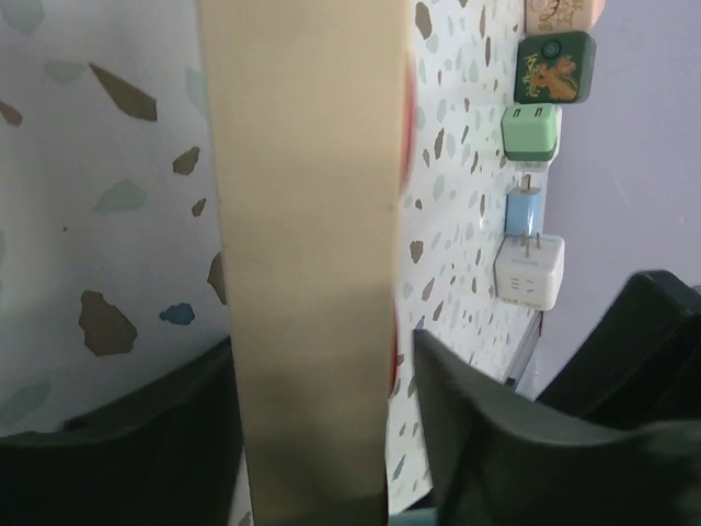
For the white plug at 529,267 to be centred across the width of the image, it must move to the left.
The answer for where the white plug is vertically in the image relative to the dark green adapter cube at 555,63 is down.
With the camera unmoved, the horizontal direction the dark green adapter cube at 555,63 must move in to be centred is left.
